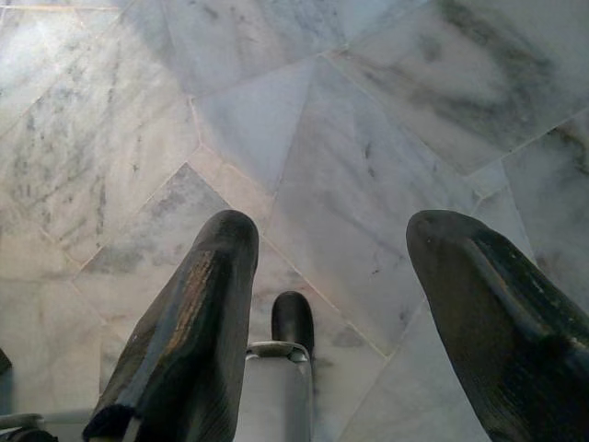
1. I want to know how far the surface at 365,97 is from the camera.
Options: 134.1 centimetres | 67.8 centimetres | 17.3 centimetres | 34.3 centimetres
67.8 centimetres
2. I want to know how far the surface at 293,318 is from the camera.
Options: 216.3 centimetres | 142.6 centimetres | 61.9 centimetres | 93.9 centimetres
61.9 centimetres
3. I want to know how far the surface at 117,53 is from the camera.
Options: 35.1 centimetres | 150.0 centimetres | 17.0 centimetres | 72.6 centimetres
72.6 centimetres
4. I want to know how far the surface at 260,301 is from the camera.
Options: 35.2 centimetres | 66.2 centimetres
66.2 centimetres
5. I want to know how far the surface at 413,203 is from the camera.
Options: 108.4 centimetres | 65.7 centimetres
65.7 centimetres
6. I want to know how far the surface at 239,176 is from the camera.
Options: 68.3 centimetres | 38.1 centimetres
68.3 centimetres
